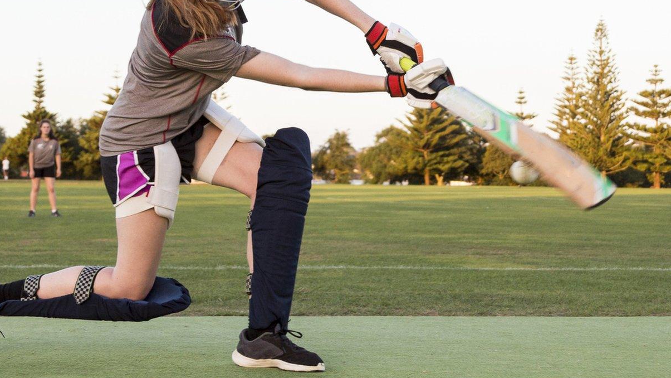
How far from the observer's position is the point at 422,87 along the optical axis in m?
3.14

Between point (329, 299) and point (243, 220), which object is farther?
point (243, 220)

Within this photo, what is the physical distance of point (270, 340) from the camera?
369cm

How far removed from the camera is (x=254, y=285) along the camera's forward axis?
374 cm

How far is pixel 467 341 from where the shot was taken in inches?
172

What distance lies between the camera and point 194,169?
396 cm

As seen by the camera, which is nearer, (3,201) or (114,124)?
(114,124)

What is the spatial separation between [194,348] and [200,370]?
498 millimetres

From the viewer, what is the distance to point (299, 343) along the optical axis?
14.1 feet

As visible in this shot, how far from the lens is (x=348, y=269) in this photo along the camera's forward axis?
27.0 ft

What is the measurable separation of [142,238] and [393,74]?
1.29 metres

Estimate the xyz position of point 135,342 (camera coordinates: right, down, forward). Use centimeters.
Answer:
(-98, 75, 429)

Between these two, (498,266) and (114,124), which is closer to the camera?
(114,124)

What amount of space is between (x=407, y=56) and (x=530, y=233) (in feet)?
35.6

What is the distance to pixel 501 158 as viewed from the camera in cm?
6417

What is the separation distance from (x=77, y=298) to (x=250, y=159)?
951 millimetres

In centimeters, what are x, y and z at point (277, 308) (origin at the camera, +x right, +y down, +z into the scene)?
(-25, 50, 372)

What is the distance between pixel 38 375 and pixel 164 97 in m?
1.24

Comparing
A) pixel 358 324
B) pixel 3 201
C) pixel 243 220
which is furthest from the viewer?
pixel 3 201

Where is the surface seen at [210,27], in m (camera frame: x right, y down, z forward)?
(-0.48, -0.63, 3.36)

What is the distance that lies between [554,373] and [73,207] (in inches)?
775

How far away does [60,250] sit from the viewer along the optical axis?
10.3 m

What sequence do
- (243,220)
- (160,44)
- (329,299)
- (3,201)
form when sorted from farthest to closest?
(3,201) → (243,220) → (329,299) → (160,44)
